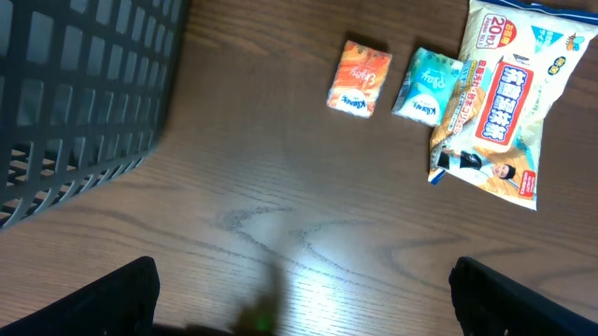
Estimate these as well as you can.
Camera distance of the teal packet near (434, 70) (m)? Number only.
0.325
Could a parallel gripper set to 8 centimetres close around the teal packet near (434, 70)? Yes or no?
Yes
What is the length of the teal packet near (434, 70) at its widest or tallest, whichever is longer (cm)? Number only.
7.4
